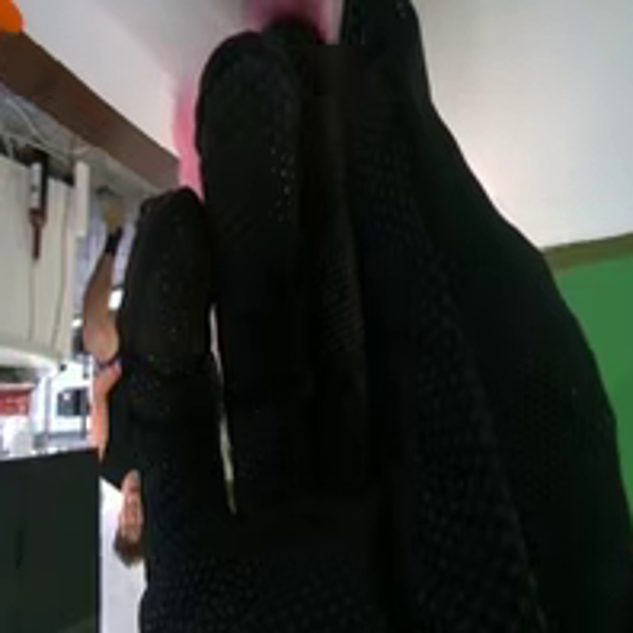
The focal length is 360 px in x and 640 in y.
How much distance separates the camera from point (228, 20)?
0.364 feet

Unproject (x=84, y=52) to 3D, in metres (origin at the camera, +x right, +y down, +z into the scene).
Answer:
(-0.077, -0.049, 0.118)

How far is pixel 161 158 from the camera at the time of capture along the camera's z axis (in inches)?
6.42

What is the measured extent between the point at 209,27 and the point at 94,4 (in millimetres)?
33

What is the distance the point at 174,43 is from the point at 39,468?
611mm

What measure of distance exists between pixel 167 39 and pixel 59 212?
2.104 metres

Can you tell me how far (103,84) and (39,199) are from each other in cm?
204.5

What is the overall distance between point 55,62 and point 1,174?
199.3 centimetres

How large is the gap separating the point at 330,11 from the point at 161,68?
0.198 ft

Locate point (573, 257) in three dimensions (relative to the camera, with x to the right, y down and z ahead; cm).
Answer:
(22.7, -2.9, 31.5)

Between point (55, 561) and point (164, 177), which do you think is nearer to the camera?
point (164, 177)

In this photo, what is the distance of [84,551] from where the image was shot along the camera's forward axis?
593mm

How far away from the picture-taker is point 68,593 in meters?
0.568

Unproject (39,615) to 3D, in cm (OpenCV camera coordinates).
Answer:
(-40.9, 24.8, 53.7)

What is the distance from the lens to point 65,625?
56.1cm

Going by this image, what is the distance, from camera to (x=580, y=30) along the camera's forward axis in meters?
0.126

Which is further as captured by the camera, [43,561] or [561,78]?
[43,561]

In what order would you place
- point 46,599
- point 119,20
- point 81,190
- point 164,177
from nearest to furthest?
point 119,20 < point 164,177 < point 46,599 < point 81,190

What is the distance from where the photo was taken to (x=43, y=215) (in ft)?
5.672

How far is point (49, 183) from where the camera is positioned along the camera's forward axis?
5.755 feet

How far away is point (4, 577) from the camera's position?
0.511 metres

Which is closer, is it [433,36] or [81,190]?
[433,36]

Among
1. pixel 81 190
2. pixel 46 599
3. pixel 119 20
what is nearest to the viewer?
pixel 119 20
